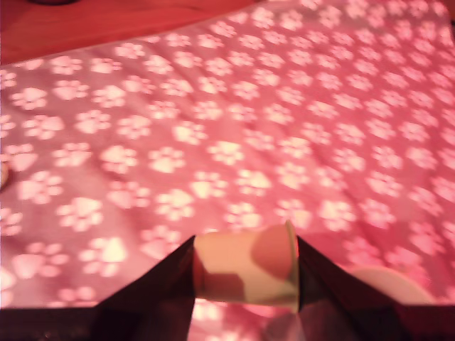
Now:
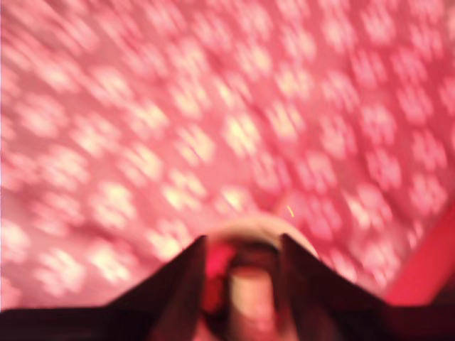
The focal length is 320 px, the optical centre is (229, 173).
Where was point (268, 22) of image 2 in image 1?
[360, 133]
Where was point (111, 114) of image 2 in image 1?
[224, 171]
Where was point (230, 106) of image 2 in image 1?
[327, 188]
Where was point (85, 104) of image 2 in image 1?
[204, 158]
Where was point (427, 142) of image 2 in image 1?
out of view
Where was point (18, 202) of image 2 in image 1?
[130, 223]
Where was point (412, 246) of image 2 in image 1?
out of view
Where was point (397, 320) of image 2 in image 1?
on the gripper
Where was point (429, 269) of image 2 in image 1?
out of view
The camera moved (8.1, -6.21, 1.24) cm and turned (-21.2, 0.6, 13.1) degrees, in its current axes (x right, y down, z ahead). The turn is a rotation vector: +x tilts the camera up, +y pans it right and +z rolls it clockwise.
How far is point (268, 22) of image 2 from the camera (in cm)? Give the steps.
In image 1: (360, 133)
Lens distortion: small
Without the rotation = (360, 133) rotated by (21.2, -0.6, -13.1) degrees = (346, -33)
Shift in x = 346 - 268 = 78 px
Pixels from centre = 346 - 229 = 117 px
Depth = (focal length * move right - pixels from centre * move ahead) / shift = (320 * 8.1 - 117 * 1.24) / 78 = (2592 - 145.08) / 78 = 2446.92 / 78 = 31.4 cm
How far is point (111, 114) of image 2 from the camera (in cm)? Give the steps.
In image 1: (224, 171)
Lens distortion: small
Without the rotation = (224, 171) rotated by (21.2, -0.6, -13.1) degrees = (205, 49)
Shift in x = 205 - 111 = 94 px
Pixels from centre = 205 - 229 = -24 px
Depth = (focal length * move right - pixels from centre * move ahead) / shift = (320 * 8.1 - (-24) * 1.24) / 94 = (2592 - (-29.76)) / 94 = 2621.76 / 94 = 27.9 cm
